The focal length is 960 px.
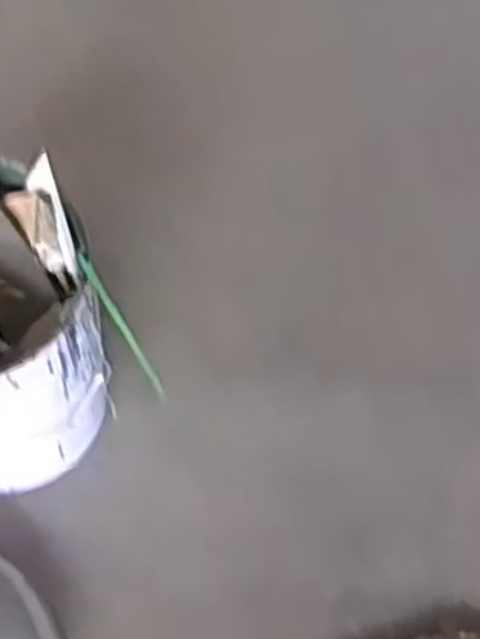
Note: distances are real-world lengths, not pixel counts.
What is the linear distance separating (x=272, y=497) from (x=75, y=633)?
0.343m

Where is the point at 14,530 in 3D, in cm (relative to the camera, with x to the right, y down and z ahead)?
(-32.1, 30.2, 136.4)

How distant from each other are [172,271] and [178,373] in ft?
0.498

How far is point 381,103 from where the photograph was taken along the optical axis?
139.4 cm

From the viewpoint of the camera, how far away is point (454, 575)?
1.368 m

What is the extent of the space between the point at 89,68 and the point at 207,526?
2.277 ft

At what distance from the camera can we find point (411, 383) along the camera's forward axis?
1.405 metres

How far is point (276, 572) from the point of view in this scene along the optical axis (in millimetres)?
1407

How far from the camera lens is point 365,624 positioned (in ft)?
4.167

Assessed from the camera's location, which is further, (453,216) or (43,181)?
(453,216)

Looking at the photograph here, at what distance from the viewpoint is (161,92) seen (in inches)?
56.40

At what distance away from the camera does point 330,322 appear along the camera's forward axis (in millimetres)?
1430

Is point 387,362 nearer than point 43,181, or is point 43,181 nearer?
point 43,181

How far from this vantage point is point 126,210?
1432mm

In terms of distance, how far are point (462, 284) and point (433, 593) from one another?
0.452 metres

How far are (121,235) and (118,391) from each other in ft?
0.761

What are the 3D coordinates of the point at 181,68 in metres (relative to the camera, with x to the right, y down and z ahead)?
(-0.084, -0.367, 1.440)

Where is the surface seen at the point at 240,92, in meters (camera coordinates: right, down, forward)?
(0.001, -0.330, 1.430)

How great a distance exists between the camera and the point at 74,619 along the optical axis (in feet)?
4.439

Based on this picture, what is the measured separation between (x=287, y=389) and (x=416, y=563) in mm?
320
